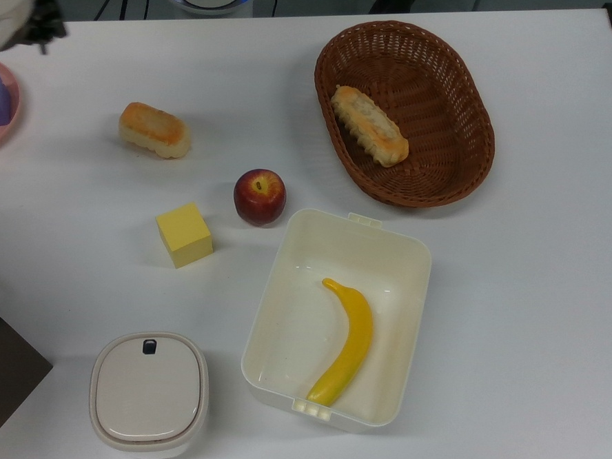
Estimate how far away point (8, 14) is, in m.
0.535
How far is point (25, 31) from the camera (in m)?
0.613
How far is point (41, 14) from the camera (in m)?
0.648
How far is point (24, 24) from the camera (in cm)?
60.1
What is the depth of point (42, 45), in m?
0.711
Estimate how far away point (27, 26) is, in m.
0.611
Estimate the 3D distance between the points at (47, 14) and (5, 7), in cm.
13.9
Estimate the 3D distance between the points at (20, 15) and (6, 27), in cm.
1.9
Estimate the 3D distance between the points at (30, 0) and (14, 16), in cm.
2.4
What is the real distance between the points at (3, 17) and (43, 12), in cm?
12.4
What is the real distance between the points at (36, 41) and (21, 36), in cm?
6.7
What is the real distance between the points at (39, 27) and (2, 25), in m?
0.173
